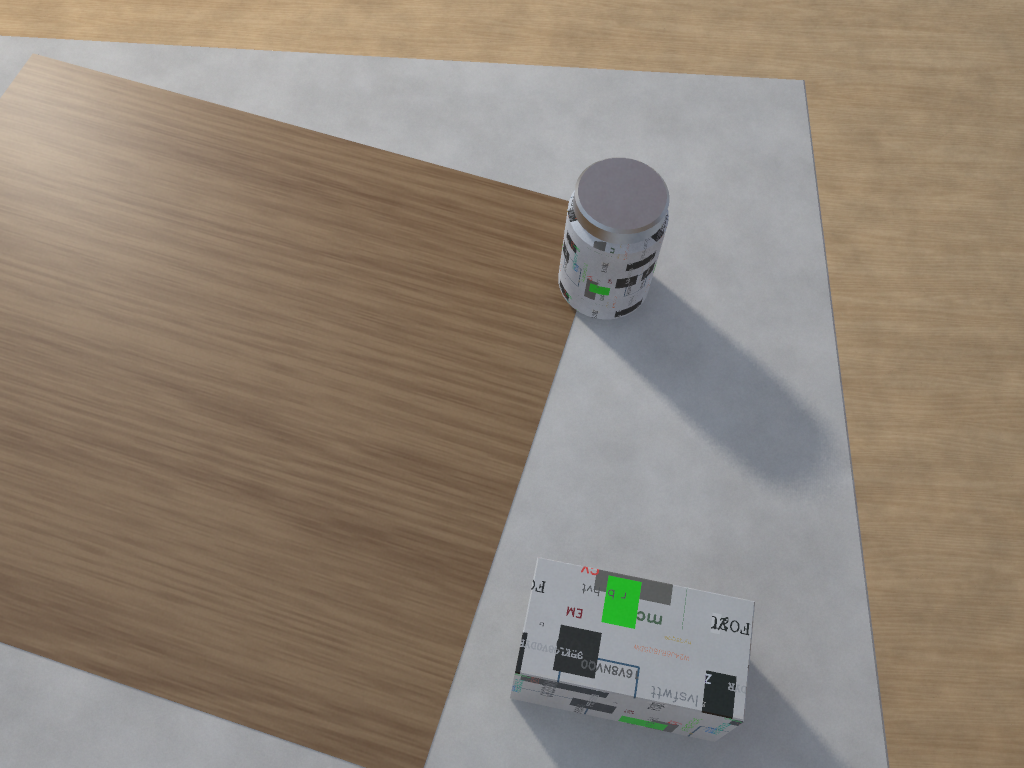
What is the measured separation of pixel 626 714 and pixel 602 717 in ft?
0.09

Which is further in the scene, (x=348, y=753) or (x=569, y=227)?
(x=569, y=227)

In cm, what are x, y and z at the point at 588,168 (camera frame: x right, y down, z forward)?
(4.9, -13.7, 65.5)

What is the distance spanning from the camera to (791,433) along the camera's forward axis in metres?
0.69

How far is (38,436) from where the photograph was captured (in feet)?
2.21

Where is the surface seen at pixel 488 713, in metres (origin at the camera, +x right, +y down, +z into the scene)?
(-0.014, 0.193, 0.603)

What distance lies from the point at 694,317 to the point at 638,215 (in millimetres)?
121

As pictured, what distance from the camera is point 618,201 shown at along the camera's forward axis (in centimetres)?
64.4

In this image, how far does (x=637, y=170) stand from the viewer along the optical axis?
0.66 metres

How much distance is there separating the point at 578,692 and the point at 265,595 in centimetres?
20.5

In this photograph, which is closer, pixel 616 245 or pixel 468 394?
pixel 616 245

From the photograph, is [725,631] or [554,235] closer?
[725,631]

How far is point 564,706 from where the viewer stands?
1.955 feet

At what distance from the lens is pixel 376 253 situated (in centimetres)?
74.7

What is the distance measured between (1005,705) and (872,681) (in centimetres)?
81.2

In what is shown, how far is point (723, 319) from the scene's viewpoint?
73.3 centimetres

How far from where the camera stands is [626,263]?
2.167 feet
